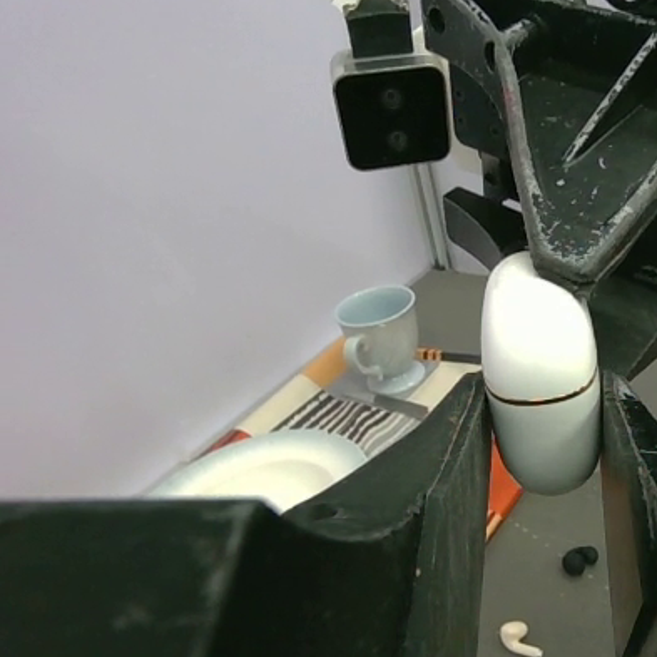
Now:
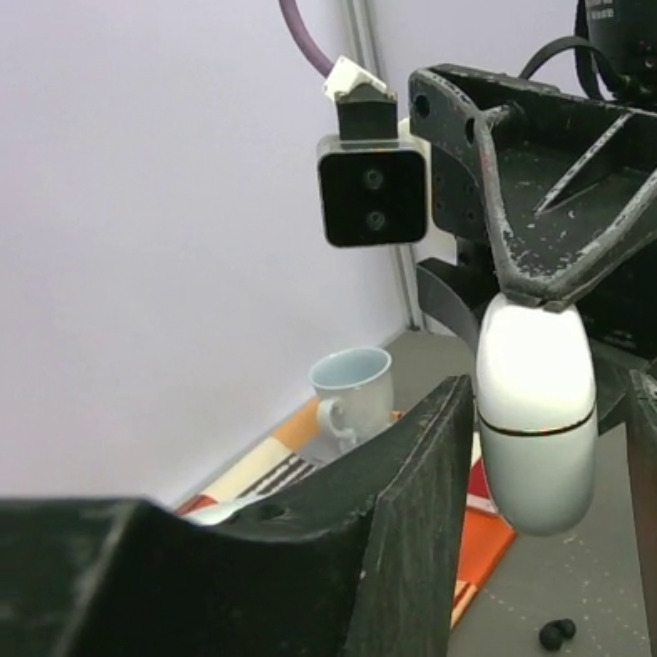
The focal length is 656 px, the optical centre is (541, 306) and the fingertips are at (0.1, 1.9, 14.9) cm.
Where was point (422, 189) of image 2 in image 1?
[442, 106]
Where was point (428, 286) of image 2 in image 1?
[456, 219]
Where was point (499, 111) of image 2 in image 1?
[519, 29]
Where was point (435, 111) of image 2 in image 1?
[451, 27]
